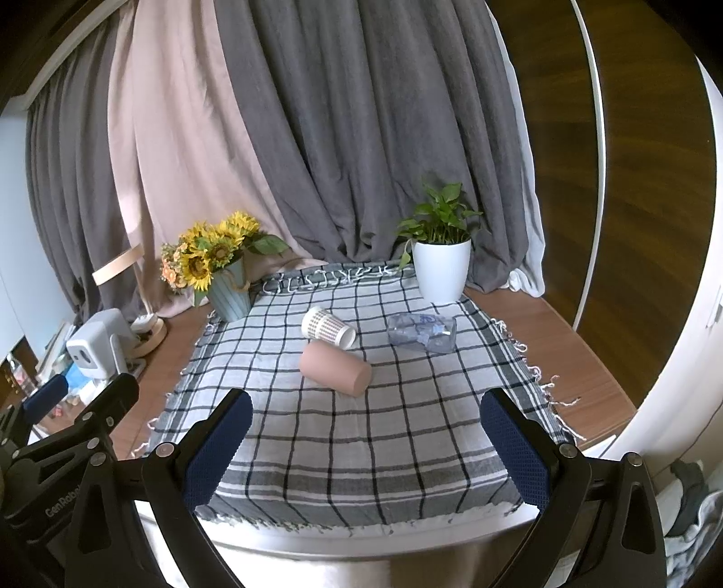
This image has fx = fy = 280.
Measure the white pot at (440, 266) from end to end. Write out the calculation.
Real size ≈ 11.9 cm
Edges: (416, 273), (467, 271)
Size in pixels = √((467 - 416)² + (273 - 271)²) = 51 px
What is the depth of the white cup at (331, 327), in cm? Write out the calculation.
Real size ≈ 11.2 cm
Edges: (303, 318), (356, 335)
Size in pixels = √((356 - 303)² + (335 - 318)²) = 56 px
Distance from the camera = focal length · real size / size in pixels = 280 · 11.2 / 56 = 56.0 cm
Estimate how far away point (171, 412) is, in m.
0.428
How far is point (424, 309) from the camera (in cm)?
63.3
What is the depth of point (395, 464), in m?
0.328
